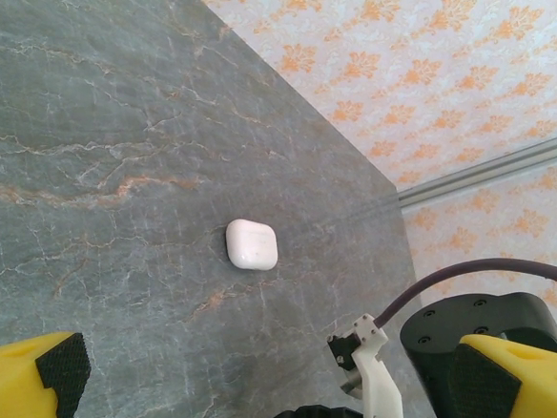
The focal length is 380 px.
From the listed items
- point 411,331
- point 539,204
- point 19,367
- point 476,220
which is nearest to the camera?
point 19,367

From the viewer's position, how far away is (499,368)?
7.5 cm

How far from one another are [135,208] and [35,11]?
0.15 meters

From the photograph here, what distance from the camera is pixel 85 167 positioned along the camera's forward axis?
0.804ft

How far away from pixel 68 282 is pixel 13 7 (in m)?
0.18

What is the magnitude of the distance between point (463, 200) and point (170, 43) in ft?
2.28

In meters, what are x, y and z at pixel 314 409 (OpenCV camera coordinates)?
(0.023, 0.130, 0.242)

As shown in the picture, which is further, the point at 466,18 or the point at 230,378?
the point at 466,18

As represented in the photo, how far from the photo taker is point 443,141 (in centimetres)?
72.2

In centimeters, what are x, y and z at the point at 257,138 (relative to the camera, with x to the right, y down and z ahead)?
(-2.4, -8.2, 43.8)

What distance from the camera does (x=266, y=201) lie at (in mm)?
409

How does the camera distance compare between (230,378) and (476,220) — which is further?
(476,220)

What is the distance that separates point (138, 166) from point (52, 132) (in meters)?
0.06

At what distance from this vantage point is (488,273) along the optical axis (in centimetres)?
74.6

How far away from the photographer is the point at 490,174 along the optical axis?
2.557 feet

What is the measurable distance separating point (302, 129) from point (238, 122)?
0.509 ft

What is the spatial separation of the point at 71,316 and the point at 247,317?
15.4 centimetres

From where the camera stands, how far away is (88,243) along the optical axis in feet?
0.76

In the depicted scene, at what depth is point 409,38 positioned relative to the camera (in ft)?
1.66

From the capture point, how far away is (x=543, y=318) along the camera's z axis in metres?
0.17

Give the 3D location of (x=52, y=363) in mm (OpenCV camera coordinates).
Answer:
(-50, 34, 81)

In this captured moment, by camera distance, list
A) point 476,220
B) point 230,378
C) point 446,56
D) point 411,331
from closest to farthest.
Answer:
point 411,331
point 230,378
point 446,56
point 476,220

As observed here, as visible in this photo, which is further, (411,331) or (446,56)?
(446,56)
